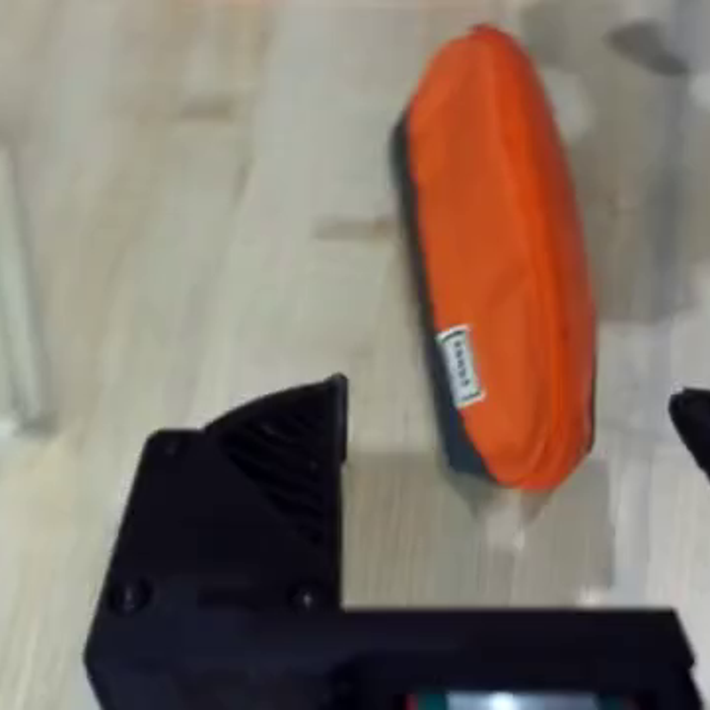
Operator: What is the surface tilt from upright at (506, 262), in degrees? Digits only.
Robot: 25
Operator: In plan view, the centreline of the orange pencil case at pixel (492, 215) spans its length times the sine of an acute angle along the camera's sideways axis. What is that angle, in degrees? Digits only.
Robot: 8
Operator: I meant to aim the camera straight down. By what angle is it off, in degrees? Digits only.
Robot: 12
